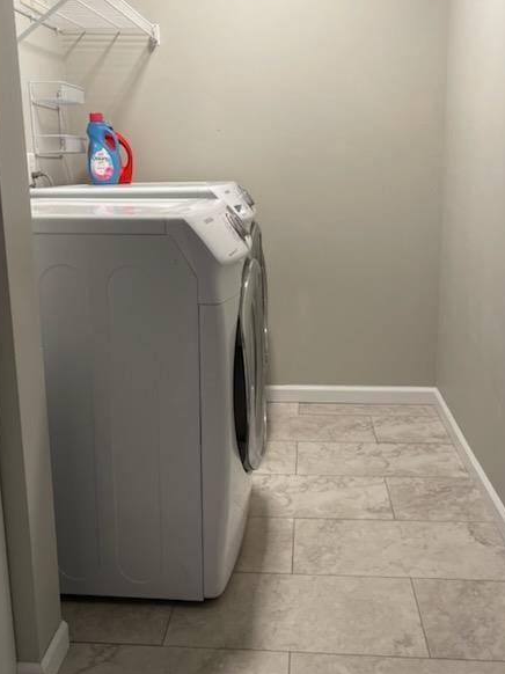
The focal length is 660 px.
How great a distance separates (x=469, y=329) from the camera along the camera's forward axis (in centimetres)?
245

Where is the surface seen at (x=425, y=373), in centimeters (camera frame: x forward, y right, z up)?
(311, 80, -17)

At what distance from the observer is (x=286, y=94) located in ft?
9.24

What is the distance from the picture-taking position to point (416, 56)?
9.02 ft

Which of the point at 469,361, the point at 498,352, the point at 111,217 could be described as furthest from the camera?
the point at 469,361

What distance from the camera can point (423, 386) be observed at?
313 centimetres

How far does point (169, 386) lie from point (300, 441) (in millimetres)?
1242

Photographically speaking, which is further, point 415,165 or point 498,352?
point 415,165

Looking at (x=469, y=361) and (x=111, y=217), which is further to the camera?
(x=469, y=361)

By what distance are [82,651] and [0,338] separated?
82 centimetres

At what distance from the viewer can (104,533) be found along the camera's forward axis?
1725mm

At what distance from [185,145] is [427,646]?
2156mm

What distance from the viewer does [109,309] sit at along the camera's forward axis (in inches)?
62.2

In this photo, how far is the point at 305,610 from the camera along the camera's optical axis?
68.6 inches

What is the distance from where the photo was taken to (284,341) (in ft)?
10.2

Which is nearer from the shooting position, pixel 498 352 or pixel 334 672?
pixel 334 672

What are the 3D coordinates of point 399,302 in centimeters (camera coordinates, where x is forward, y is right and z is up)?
(303, 67, 16)

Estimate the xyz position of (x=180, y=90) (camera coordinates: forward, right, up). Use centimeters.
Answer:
(284, -32, 108)

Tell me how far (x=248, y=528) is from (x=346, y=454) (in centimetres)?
64

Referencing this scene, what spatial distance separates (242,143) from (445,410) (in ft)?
4.80

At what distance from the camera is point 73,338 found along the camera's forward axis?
1608 millimetres

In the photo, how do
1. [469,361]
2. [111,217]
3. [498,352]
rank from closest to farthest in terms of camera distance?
[111,217] < [498,352] < [469,361]

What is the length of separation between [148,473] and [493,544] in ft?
3.50
